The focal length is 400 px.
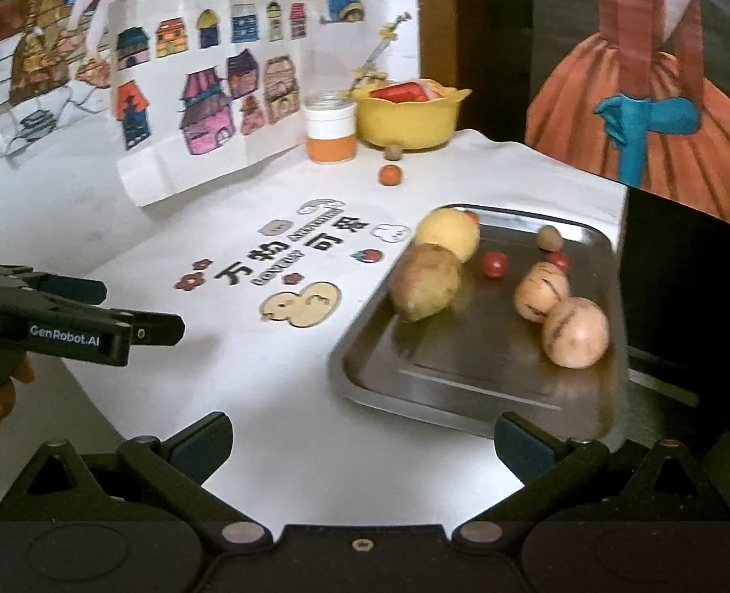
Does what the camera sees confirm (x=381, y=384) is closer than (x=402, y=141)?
Yes

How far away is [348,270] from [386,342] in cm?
10.4

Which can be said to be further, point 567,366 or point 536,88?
point 536,88

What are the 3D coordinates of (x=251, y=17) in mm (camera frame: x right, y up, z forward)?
(-154, 386, 447)

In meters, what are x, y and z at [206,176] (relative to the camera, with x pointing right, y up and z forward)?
(-0.207, 0.160, 0.490)

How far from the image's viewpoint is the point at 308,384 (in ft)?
0.898

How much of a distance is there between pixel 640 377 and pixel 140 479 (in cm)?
128.9

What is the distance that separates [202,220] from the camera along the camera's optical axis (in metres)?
0.488

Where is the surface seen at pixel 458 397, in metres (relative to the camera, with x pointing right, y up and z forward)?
(0.061, -0.066, 0.256)

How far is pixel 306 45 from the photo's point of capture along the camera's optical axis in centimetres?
55.7

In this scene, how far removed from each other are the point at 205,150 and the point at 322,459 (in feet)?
1.396

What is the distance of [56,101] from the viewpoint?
0.296 meters

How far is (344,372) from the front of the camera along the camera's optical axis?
0.871 feet

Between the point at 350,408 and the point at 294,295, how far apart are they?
0.134 metres

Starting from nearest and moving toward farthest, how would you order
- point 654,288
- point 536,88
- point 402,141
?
point 402,141, point 536,88, point 654,288

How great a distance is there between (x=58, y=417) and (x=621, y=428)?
1.318 ft

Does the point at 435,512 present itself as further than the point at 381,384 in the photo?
No

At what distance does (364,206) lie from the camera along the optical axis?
49.7cm

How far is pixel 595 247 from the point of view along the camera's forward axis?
38.4cm

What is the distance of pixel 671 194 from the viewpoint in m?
0.737

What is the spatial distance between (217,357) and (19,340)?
0.172 metres

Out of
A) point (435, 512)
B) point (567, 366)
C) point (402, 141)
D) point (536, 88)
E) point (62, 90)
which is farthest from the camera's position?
point (536, 88)

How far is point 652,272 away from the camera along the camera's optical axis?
0.867 m
